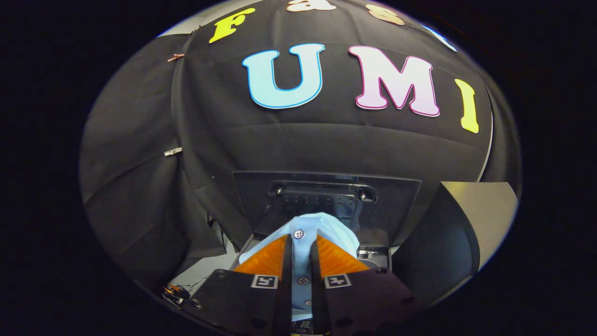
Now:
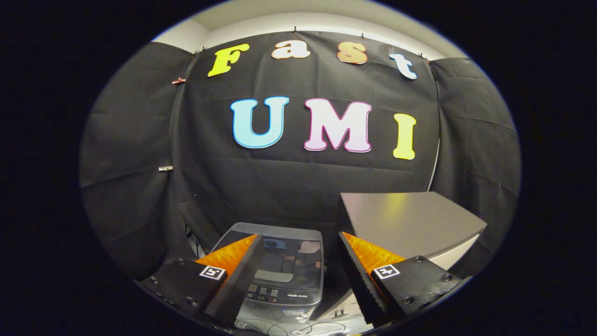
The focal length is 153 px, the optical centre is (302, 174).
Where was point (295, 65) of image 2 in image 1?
[321, 15]
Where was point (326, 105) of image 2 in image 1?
[378, 54]
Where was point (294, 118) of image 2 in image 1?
[335, 69]
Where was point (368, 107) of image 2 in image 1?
[429, 65]
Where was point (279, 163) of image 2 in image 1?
[321, 128]
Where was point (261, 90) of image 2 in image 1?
[282, 40]
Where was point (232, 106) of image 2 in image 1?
[244, 62]
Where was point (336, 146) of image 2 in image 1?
[399, 105]
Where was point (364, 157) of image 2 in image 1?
[432, 124]
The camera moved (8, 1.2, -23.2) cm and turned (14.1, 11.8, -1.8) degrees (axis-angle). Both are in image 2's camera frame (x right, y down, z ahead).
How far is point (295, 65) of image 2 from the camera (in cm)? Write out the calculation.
Match in image 1: (321, 15)
Lens distortion: too large to triangulate
Depth: about 64.9 cm
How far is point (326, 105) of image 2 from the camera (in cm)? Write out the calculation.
Match in image 1: (378, 54)
Lens distortion: too large to triangulate
Depth: about 70.8 cm
